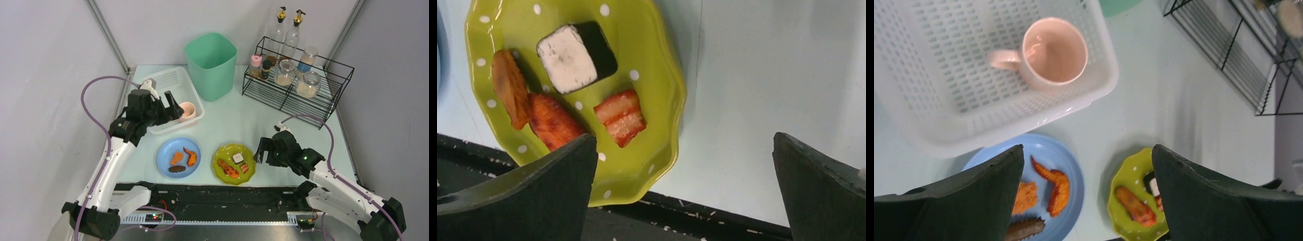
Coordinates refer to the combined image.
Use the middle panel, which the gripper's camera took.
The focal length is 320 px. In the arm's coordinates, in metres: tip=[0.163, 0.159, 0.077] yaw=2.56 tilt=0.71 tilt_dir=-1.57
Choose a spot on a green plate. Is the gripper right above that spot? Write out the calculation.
Green plate: at (516, 4)
Where the gripper would land: (730, 100)
Error right in the image ≈ -0.164 m
Error up in the image ≈ 0.058 m
Image right, in the arm's axes = (cos(yaw), sin(yaw)) = (cos(2.56), sin(2.56)) = (-0.836, 0.549)
Image up, in the arm's axes = (-sin(yaw), cos(yaw)) = (-0.549, -0.836)
Move = error right × image right + error up × image up = -0.164 × (-0.836, 0.549) + 0.058 × (-0.549, -0.836) = (0.105, -0.139) m
Target = tip + move = (0.163, 0.159) + (0.105, -0.139) = (0.268, 0.020) m
Distance to move = √(0.105² + (-0.139)²) = 0.174 m
Lined up (within 0.02 m)? 0.174 ≥ 0.02, so no
